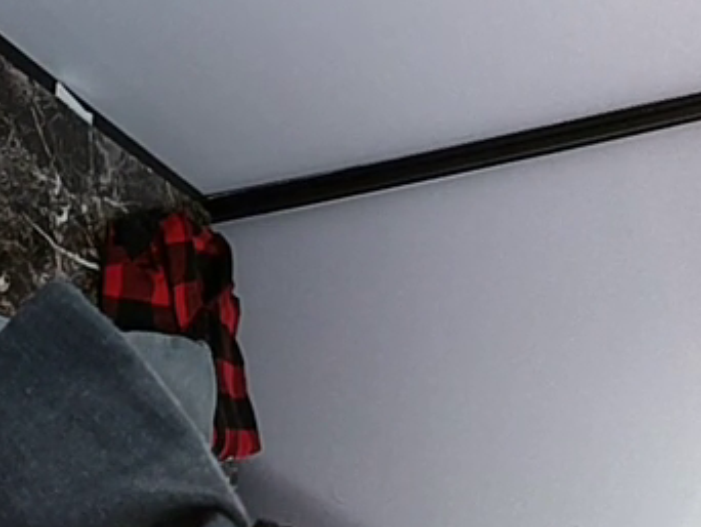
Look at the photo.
depth from camera for the point near (42,505)
Answer in inches. Number only.
4.7
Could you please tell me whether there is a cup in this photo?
No, there isn't a cup in view.
Between the plaid shirt near (175,279) and the point near (42,505), how far is it, in inches? Number only.
20.1
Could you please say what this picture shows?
It shows a piece of red-and-black plaid fabric and some blue-grey material beside plain pale grey surfaces divided by a dark strip.
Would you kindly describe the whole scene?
Most of the view is taken up by smooth, pale grey surfaces with a black strip running between them. On the left there is a dark, mottled surface with light streaks, and red-and-black plaid fabric lies at its edge. Blue-grey material fills the lower-left corner, partly covering the plaid fabric.
